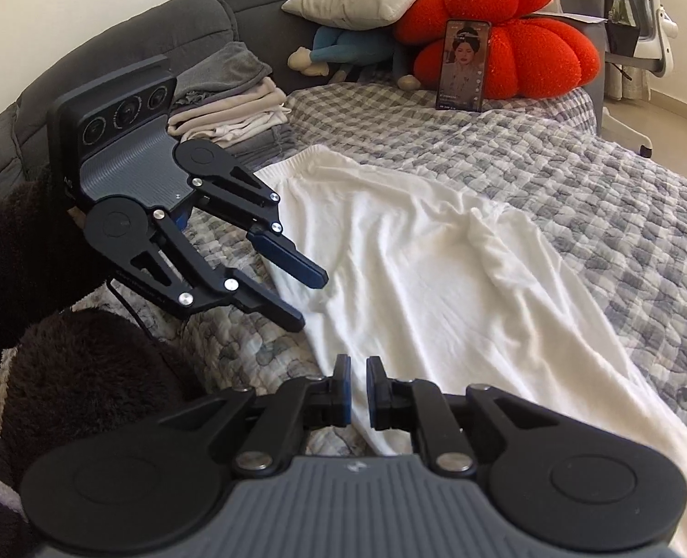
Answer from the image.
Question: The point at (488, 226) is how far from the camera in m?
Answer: 0.244

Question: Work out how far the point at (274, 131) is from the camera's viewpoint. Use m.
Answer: 0.496

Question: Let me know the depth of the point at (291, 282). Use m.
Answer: 0.260

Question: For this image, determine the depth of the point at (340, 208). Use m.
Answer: 0.316

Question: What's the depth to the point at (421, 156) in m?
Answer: 0.372

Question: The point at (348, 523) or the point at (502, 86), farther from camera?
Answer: point at (502, 86)

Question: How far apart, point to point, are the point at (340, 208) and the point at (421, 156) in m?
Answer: 0.133

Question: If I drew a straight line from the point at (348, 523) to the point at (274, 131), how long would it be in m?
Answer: 0.539

